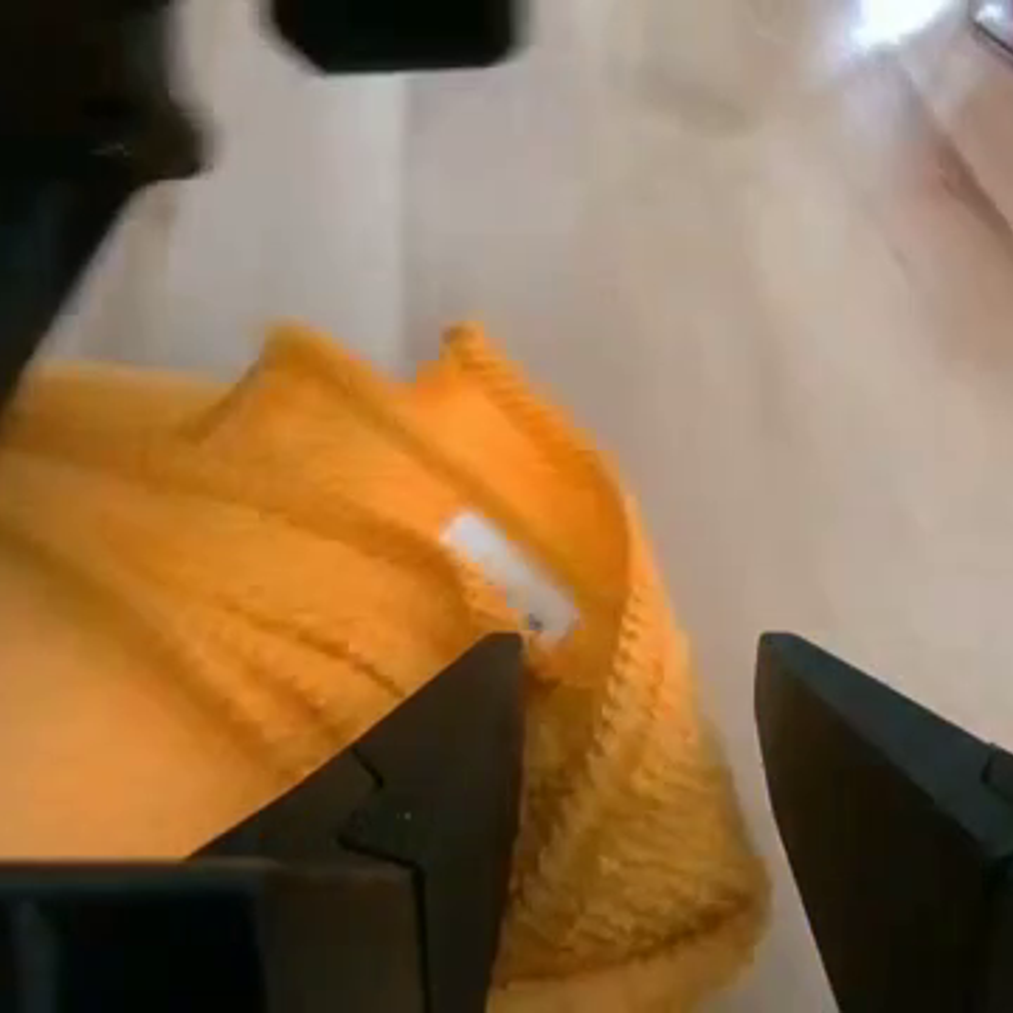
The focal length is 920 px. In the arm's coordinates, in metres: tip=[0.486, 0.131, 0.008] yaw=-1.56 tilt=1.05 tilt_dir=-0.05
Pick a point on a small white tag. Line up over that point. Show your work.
Small white tag: pixel (513, 589)
Going straight down, the gripper lands at: (651, 672)
Error right in the image ≈ -0.017 m
Error up in the image ≈ 0.014 m
Image right, in the arm's axes = (cos(yaw), sin(yaw)) = (cos(-1.56), sin(-1.56)) = (0.011, -1.000)
Image up, in the arm's axes = (-sin(yaw), cos(yaw)) = (1.000, 0.011)
Move = error right * image right + error up * image up = -0.017 * (0.011, -1.000) + 0.014 * (1.000, 0.011) = (0.014, 0.017) m
Goal = tip + move = (0.486, 0.131) + (0.014, 0.017) = (0.500, 0.148) m
Distance to move = sqrt(0.014^2 + 0.017^2) = 0.022 m
Lined up already (within 0.02 m)? 0.022 >= 0.02, so no
